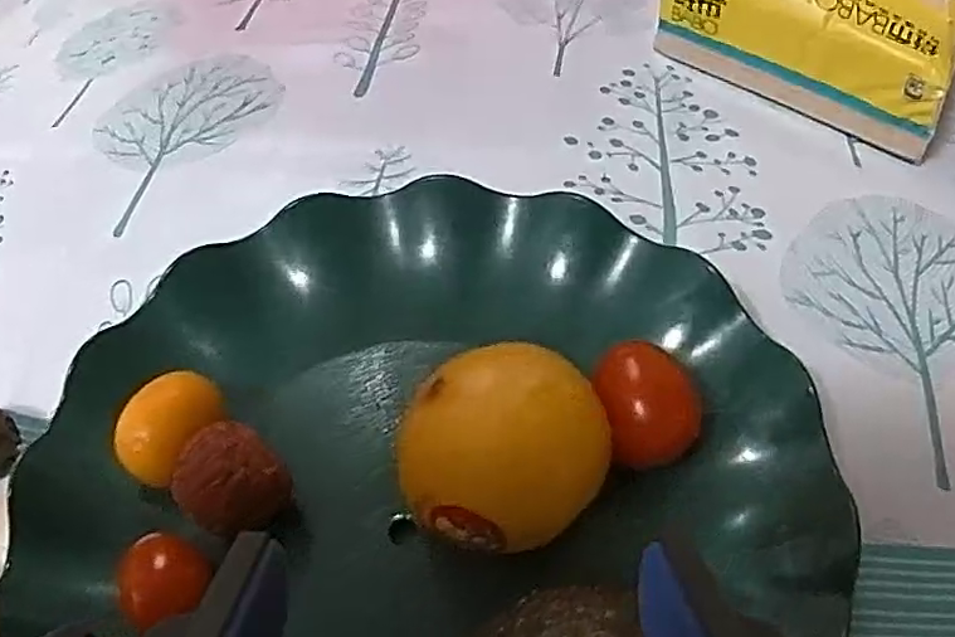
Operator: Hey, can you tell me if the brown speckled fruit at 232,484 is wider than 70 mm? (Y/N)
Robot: N
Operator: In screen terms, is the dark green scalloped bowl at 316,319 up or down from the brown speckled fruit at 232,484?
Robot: up
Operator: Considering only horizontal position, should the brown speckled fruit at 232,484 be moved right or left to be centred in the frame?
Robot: right
